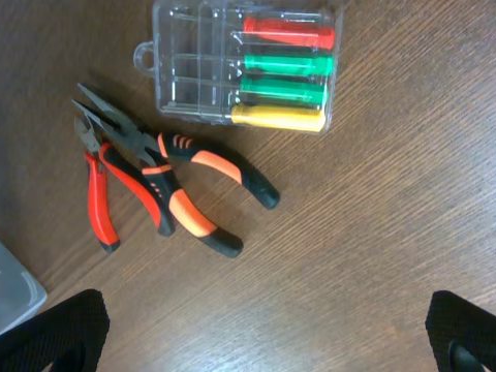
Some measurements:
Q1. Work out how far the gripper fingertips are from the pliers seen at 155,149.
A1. 16.6 cm

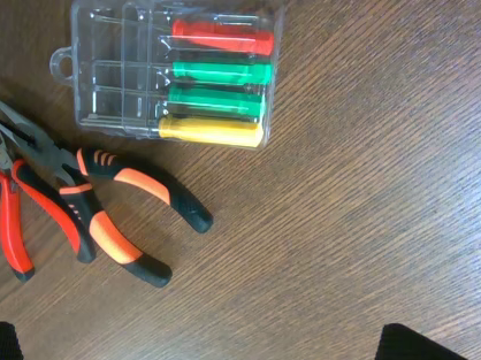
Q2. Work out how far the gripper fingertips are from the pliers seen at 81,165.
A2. 16.2 cm

